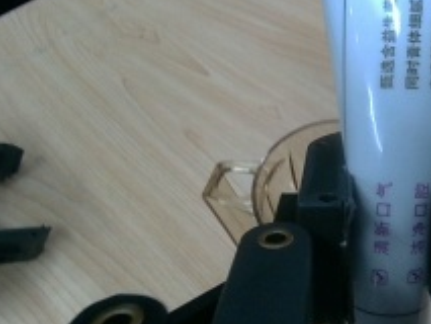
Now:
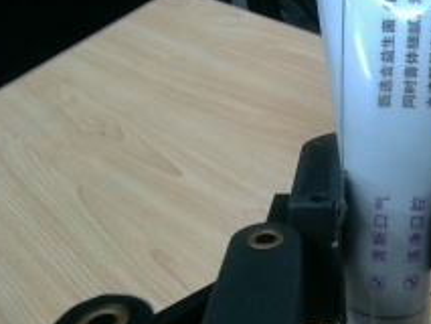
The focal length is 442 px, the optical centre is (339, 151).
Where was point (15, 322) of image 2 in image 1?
[77, 172]
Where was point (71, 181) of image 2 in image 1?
[116, 72]
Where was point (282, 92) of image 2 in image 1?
[298, 14]
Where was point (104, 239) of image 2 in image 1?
[145, 119]
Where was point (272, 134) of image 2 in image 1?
[287, 49]
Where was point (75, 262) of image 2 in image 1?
[122, 134]
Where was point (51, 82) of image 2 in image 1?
out of view
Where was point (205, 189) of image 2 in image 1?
[229, 87]
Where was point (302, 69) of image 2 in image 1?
out of view
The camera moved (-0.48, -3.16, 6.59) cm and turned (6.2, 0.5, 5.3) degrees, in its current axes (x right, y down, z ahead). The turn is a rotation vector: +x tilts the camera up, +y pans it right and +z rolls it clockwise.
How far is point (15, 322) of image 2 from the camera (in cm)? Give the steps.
In image 1: (77, 172)
Lens distortion: small
Without the rotation = (77, 172) rotated by (-6.2, -0.5, -5.3) degrees = (73, 245)
Parallax in y = 245 − 322 = -77 px
Pixels from centre = 245 − 151 = 94 px
Depth = (focal length × move down − pixels from centre × move ahead) ÷ parallax = (442 × (-3.16) − 94 × 6.59) ÷ (-77) = (-1396.72 − 619.46) ÷ (-77) = -2016.18 ÷ (-77) = 26.2 cm
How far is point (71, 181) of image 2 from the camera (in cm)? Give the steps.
In image 1: (116, 72)
Lens distortion: small
Without the rotation = (116, 72) rotated by (-6.2, -0.5, -5.3) degrees = (109, 141)
Parallax in y = 141 − 181 = -40 px
Pixels from centre = 141 − 151 = -10 px
Depth = (focal length × move down − pixels from centre × move ahead) ÷ parallax = (442 × (-3.16) − (-10) × 6.59) ÷ (-40) = (-1396.72 − (-65.9)) ÷ (-40) = -1330.82 ÷ (-40) = 33.3 cm
